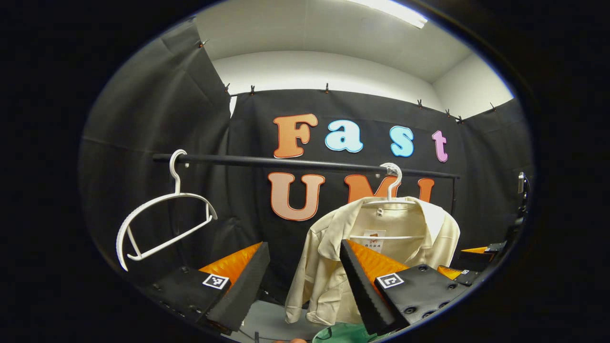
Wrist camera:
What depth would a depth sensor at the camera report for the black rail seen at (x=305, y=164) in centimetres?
26.7 cm
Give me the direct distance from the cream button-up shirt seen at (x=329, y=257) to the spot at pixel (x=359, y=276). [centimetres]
24.9 cm
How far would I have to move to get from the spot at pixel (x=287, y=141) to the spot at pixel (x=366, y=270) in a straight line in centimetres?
93.7 cm
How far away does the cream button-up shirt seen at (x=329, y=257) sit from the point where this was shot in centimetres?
28.4 cm
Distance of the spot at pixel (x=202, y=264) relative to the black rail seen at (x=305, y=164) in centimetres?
79.0 cm
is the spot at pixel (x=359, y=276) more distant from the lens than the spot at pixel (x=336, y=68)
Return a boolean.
False
